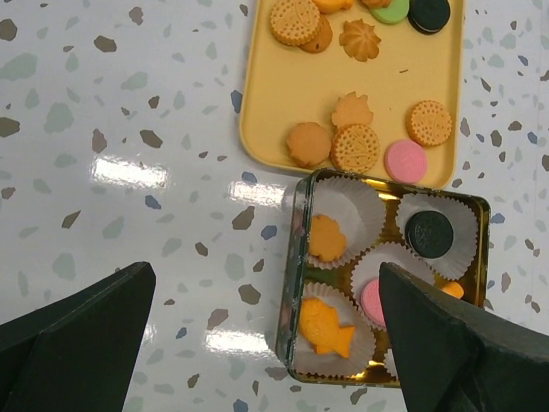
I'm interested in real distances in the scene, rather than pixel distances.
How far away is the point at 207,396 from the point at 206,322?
0.061 metres

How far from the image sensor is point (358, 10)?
0.393 metres

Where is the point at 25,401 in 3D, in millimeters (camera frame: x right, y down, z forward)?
(-48, 38, 76)

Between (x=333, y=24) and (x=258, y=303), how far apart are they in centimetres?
28.1

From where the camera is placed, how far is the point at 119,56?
0.343 meters

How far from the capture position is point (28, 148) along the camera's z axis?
1.051 ft

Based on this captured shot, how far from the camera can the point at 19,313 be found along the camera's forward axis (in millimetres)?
307

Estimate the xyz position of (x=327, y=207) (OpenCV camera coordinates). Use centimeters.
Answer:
(4.9, 0.1, 35.9)

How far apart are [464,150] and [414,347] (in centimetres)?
35.4

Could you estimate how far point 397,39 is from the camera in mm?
400

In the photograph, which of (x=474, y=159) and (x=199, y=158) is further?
(x=474, y=159)

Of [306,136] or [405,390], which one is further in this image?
[306,136]

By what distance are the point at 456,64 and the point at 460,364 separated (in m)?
0.405

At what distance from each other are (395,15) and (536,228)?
0.276 meters

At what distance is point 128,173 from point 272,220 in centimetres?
13.1

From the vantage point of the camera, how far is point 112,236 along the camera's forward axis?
32.7 cm

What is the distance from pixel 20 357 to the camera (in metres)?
0.074

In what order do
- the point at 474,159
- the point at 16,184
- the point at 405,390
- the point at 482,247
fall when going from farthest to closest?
1. the point at 474,159
2. the point at 482,247
3. the point at 16,184
4. the point at 405,390

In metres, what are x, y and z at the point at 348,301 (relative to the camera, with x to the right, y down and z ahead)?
(0.064, 0.083, 0.336)

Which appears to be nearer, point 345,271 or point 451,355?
point 451,355

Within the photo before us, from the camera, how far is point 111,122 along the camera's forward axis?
0.336m

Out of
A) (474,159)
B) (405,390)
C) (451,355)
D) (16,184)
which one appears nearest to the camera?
(451,355)

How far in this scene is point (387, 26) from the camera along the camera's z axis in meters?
0.399
